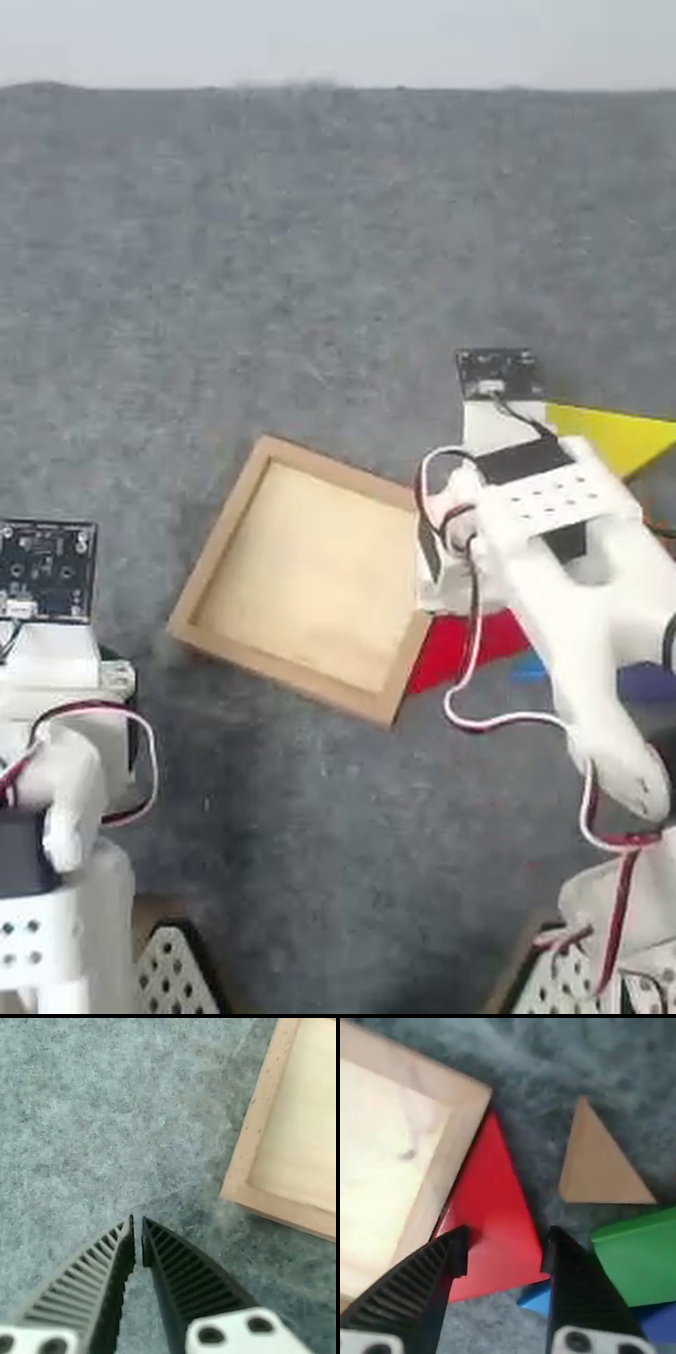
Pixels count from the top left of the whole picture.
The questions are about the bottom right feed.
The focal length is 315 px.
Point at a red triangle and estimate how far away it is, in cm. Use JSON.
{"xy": [493, 1214], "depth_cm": 11.6}
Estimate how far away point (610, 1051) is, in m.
0.090
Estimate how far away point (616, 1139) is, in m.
0.102
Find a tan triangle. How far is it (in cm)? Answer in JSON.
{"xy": [602, 1168], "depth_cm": 10.6}
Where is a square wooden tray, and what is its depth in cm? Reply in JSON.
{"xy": [457, 1143], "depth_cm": 10.4}
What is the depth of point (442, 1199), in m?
0.115
